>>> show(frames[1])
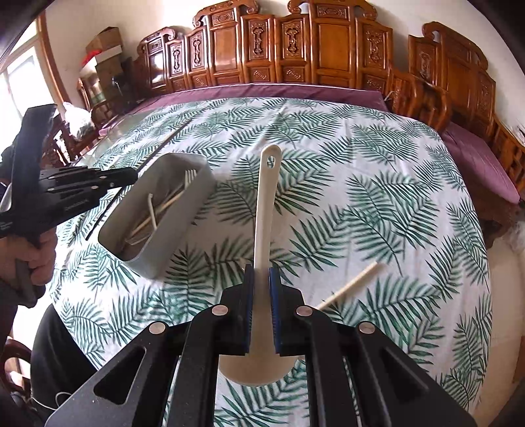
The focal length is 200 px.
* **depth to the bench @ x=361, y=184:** 12 inches
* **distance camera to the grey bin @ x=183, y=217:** 11 inches
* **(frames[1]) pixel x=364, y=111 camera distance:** 18 inches
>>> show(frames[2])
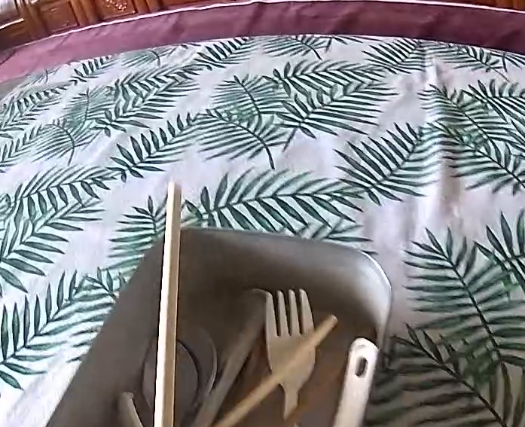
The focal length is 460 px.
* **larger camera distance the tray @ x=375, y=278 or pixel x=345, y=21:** pixel x=345, y=21
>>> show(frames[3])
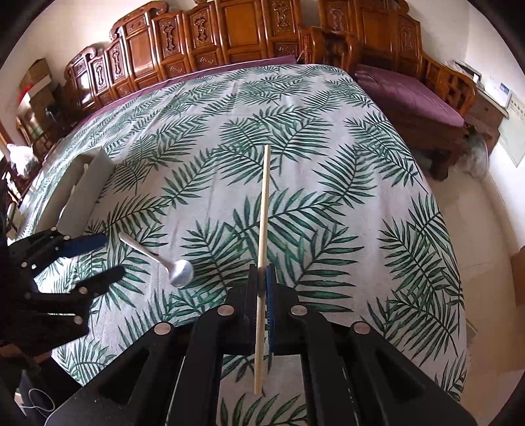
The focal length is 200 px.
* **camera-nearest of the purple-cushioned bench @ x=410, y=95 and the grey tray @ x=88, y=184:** the grey tray
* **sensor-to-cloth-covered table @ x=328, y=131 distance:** 11 inches
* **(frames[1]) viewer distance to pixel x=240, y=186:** 13 inches
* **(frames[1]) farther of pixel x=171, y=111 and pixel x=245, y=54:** pixel x=245, y=54
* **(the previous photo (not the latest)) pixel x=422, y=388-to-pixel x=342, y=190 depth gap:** 5 inches
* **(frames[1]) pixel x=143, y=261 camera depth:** 9 inches
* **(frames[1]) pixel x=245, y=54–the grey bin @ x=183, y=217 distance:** 50 inches
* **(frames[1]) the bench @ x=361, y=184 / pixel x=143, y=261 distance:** 13 inches
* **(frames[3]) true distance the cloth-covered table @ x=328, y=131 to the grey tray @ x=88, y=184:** 16 inches
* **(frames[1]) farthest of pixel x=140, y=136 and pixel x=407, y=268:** pixel x=140, y=136
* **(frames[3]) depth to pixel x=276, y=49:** 33 inches
